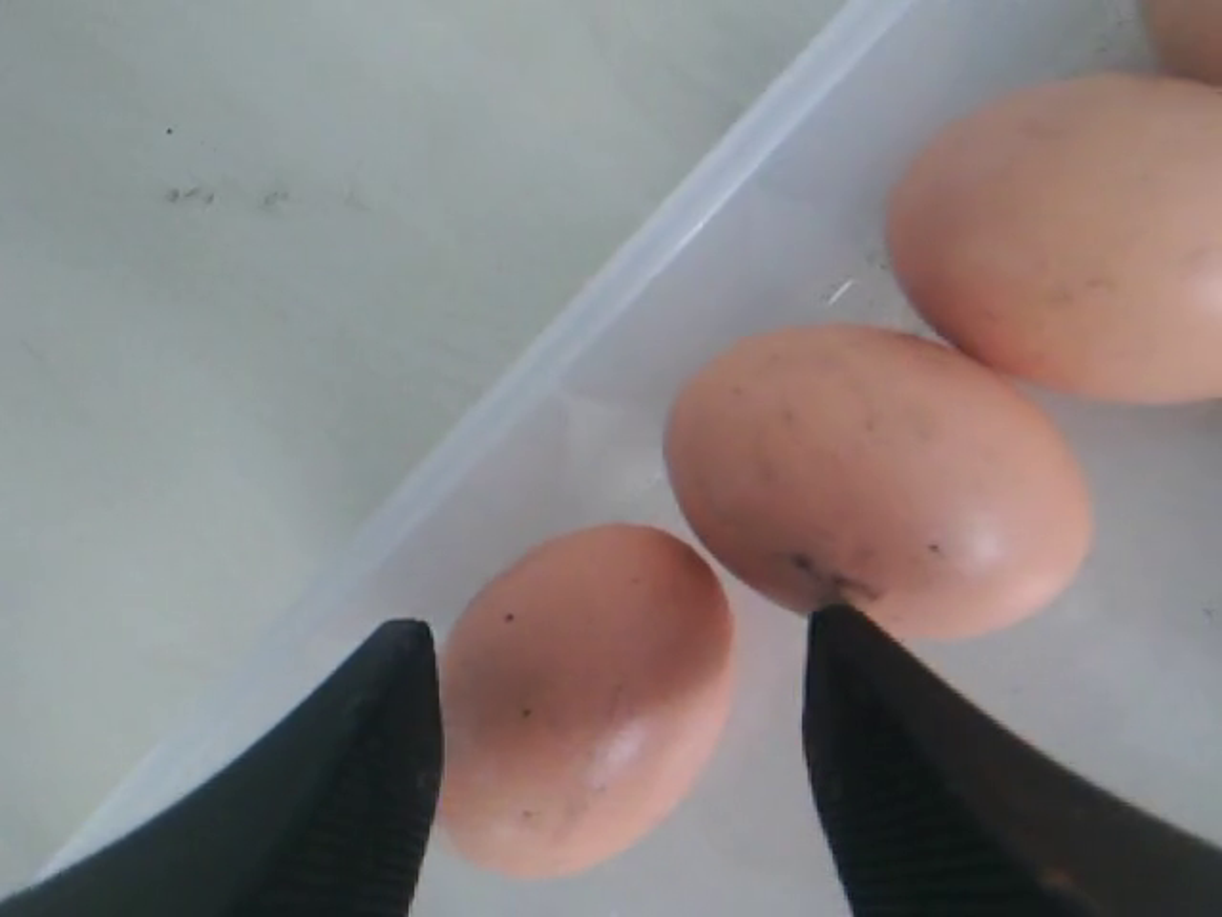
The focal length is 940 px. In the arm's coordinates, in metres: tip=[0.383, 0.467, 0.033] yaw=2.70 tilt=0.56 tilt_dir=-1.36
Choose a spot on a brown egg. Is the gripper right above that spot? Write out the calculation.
Brown egg: at (587, 673)
Going straight down, the gripper lands at: (642, 674)
Error right in the picture ≈ -0.008 m
Error up in the picture ≈ 0.000 m
Picture right, in the arm's axes = (cos(yaw), sin(yaw)) = (cos(2.70), sin(2.70)) = (-0.904, 0.427)
Picture up, in the arm's axes = (-sin(yaw), cos(yaw)) = (-0.427, -0.904)
Move = error right * picture right + error up * picture up = -0.008 * (-0.904, 0.427) + 0.000 * (-0.427, -0.904) = (0.007, -0.003) m
New position = tip + move = (0.383, 0.467) + (0.007, -0.003) = (0.390, 0.464) m
Distance to move = sqrt(0.007^2 + (-0.003)^2) = 0.008 m
Lined up (within 0.02 m)? 0.008 < 0.02, so yes
